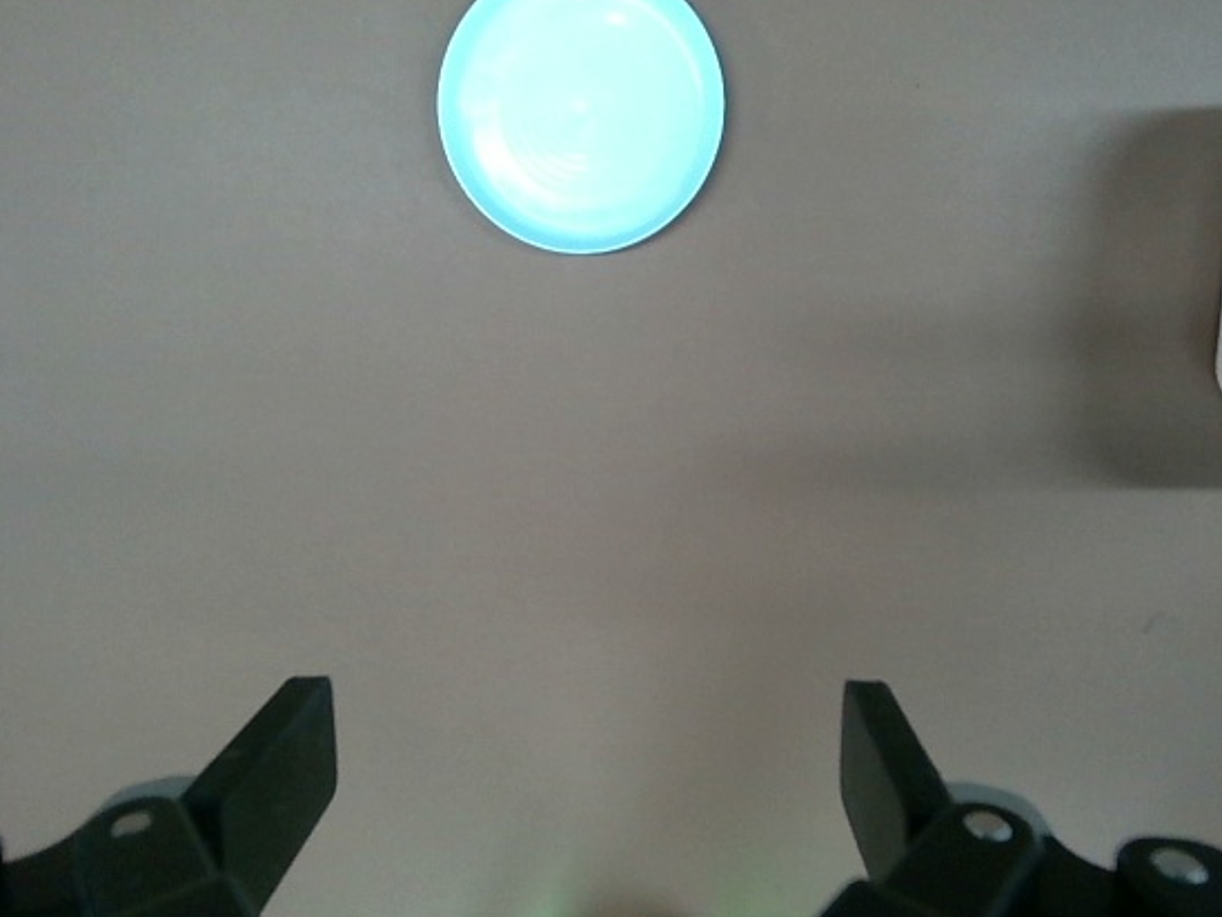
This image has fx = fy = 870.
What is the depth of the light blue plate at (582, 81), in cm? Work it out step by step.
Physical size ≈ 18.5 cm
Edges: (439, 103), (724, 103)
Apparent size = 724 - 439 = 285 px
Distance = focal length × physical size / apparent size = 870 × 18.5 / 285 = 56.5 cm
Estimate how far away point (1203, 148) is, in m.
0.562
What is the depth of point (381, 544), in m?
0.636
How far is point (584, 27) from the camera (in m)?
0.554
